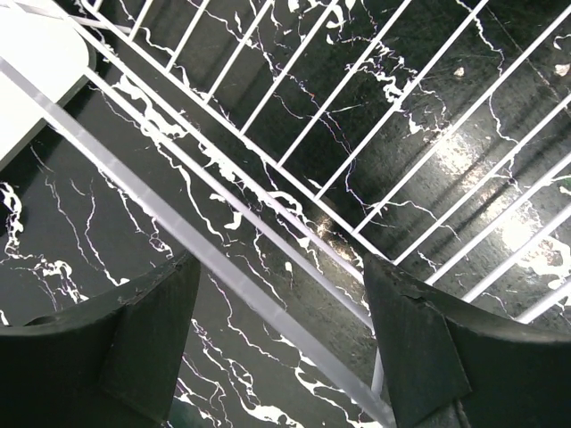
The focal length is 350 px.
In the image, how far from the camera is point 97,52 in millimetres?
241

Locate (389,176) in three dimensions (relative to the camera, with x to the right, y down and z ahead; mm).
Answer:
(62, -25, 210)

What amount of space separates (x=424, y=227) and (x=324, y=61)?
0.117 meters

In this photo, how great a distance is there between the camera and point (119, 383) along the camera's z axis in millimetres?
79

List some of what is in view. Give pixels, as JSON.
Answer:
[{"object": "rim wire", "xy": [223, 259]}]

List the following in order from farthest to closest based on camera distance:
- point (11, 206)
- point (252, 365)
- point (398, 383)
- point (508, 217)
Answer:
point (11, 206) > point (252, 365) > point (508, 217) > point (398, 383)

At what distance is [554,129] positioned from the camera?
0.605 feet

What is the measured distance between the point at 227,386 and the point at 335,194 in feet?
0.568

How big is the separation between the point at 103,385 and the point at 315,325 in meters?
0.184

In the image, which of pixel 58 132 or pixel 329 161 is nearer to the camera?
pixel 329 161

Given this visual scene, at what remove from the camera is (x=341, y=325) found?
23.7 centimetres

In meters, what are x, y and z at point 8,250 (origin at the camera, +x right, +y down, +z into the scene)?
(-0.244, 0.029, 0.302)

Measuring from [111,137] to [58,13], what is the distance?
81mm

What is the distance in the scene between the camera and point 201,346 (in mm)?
269

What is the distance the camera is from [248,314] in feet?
0.830

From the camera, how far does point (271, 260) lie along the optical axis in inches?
9.46

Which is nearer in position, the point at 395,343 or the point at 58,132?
the point at 395,343

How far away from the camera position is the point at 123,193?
0.261m
